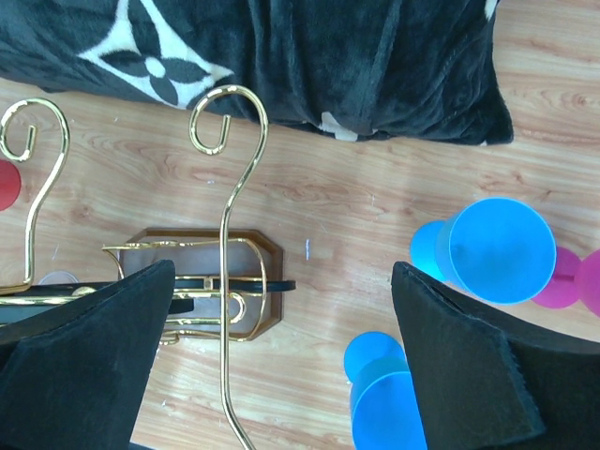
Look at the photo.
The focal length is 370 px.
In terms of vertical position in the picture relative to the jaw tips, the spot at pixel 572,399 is further down.
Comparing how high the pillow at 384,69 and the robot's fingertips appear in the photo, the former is higher.
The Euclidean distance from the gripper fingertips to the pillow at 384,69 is 20.3 centimeters.
